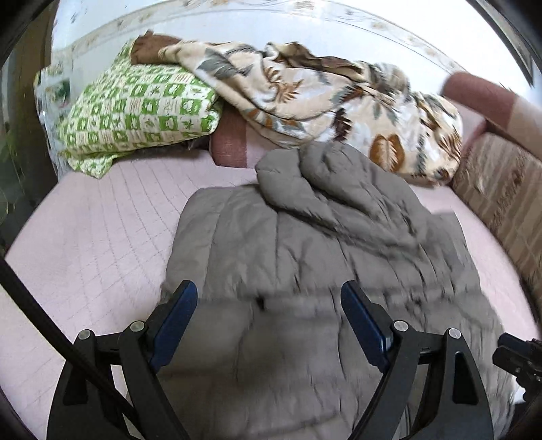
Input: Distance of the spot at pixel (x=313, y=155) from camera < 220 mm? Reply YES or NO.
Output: NO.
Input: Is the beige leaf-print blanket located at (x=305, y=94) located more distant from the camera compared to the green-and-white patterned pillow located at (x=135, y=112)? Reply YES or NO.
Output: YES.
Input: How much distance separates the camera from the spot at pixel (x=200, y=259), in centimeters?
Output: 21.2 cm.
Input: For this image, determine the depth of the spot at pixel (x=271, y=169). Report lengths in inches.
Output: 11.3 in.
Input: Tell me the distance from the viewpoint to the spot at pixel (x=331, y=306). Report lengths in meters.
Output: 0.197 m.
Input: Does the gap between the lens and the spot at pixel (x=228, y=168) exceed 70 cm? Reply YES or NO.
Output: NO.
